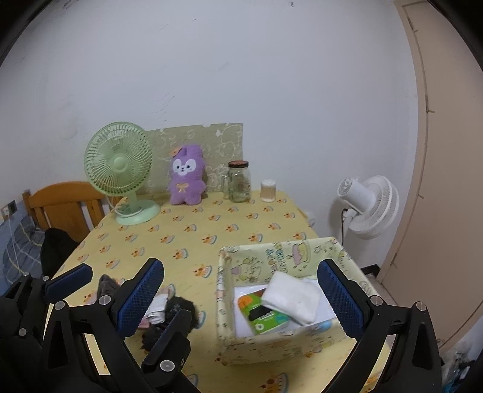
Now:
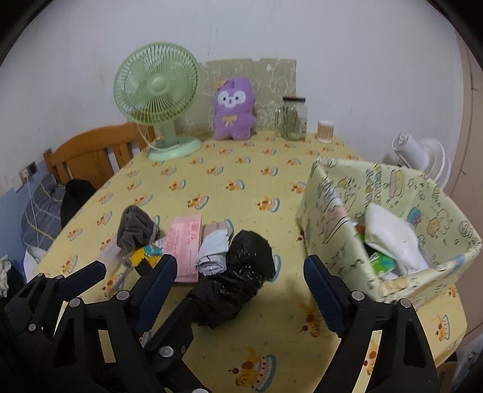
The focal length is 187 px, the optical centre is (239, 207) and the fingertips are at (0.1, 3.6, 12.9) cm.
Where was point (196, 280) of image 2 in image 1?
[148, 327]
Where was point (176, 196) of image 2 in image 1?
[136, 262]
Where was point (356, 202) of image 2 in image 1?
[262, 272]
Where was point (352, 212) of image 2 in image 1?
[261, 278]
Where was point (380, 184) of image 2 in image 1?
[283, 257]
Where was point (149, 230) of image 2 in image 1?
[117, 292]
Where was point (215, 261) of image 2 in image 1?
[157, 315]
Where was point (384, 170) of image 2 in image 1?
[285, 247]
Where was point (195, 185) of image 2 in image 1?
[151, 252]
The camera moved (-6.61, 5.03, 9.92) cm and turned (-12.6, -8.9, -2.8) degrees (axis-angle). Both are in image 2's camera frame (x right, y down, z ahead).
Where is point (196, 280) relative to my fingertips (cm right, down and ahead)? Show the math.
Match in image 1: (148, 327)
Lens distortion: too large to triangulate
Depth ≈ 16.2 cm
Right of the camera ≈ -4.0 cm
Down from the camera ≈ 6.9 cm
Offset = (right, down, depth) - fingertips = (-4.0, 6.9, 16.2) - (0.1, 3.6, 12.9) = (-4.1, 3.3, 3.3) cm
Would the fingertips close on that exact spot? no
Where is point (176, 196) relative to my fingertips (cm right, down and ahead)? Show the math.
Match in image 1: (136, 262)
Lens distortion: too large to triangulate
Depth ≈ 32.7 cm
Right of the camera ≈ -11.6 cm
Down from the camera ≈ -1.9 cm
Offset = (right, down, depth) - fingertips = (-11.6, -1.9, 32.7) - (0.1, 3.6, 12.9) = (-11.7, -5.5, 19.8) cm
Would the fingertips close on that exact spot? no
